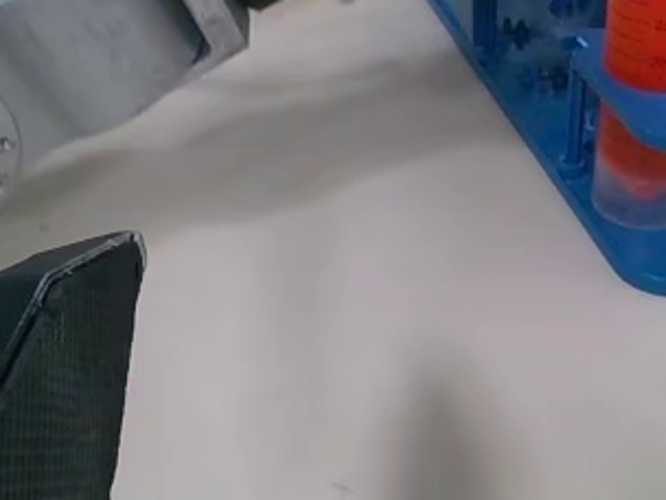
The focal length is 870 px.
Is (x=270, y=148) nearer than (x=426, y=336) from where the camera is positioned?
No

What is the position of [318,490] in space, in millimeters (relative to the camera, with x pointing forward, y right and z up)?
(178, -3, -49)

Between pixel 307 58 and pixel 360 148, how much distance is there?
6.4cm

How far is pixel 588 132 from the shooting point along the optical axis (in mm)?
236

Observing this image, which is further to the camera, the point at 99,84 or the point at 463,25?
the point at 463,25

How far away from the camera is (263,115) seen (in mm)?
291

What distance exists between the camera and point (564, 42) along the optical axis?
218 millimetres

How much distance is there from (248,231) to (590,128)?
0.097m

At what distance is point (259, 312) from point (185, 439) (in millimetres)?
40

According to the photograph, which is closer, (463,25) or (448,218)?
(448,218)

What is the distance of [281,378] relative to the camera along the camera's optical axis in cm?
20.2

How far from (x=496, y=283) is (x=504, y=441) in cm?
4.8

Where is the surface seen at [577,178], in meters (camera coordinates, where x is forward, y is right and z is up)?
(0.237, 0.067, 0.020)

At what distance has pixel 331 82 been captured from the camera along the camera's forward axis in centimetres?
30.2

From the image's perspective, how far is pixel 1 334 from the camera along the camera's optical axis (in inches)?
2.86

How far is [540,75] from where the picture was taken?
0.895 ft

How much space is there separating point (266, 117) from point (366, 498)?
151mm

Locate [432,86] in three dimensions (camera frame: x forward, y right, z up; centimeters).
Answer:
(29.1, 3.4, 5.5)

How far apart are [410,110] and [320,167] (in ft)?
0.131

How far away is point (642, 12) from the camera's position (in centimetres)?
18.7

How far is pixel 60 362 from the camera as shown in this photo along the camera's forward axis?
78 millimetres
